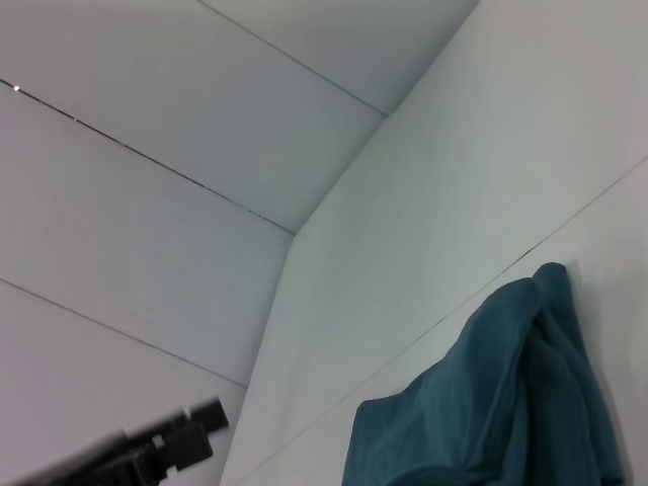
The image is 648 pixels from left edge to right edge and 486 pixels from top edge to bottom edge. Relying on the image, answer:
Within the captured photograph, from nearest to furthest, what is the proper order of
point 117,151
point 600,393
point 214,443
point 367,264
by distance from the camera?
point 600,393
point 367,264
point 214,443
point 117,151

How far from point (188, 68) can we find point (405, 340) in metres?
0.69

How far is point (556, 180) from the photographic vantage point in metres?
0.50

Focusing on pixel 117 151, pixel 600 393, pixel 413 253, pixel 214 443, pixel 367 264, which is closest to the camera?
pixel 600 393

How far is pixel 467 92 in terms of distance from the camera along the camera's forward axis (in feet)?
2.62

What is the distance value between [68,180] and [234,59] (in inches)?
15.42

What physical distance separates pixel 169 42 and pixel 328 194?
0.42 m

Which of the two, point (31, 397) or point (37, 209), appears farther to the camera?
point (37, 209)

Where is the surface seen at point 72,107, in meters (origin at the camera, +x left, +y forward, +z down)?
(0.483, 1.159, -0.258)

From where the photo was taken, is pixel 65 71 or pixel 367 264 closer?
pixel 367 264

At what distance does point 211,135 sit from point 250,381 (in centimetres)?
46.9

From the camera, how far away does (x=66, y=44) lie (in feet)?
3.50

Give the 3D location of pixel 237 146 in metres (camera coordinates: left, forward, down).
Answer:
(0.180, 1.189, -0.192)

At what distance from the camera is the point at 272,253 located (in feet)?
4.31

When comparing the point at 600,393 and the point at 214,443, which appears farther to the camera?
the point at 214,443

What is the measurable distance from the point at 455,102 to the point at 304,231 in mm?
557

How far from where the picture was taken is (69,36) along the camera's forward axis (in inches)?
41.55

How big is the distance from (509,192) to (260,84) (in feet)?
2.10

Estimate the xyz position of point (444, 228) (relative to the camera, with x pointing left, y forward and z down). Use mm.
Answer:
(-122, 652, -18)

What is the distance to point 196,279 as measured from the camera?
1.19m

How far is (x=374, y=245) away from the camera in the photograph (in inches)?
33.22

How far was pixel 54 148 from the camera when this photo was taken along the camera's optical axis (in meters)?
1.16

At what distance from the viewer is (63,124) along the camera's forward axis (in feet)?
3.89
